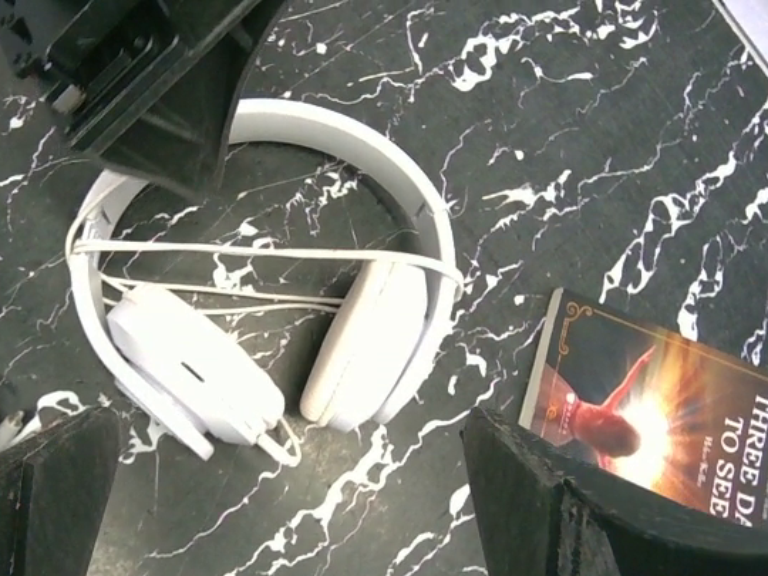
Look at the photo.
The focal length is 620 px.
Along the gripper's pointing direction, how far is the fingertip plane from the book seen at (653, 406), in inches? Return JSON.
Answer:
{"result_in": 5.1}
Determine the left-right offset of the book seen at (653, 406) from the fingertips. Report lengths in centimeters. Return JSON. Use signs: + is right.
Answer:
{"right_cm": 21.4}
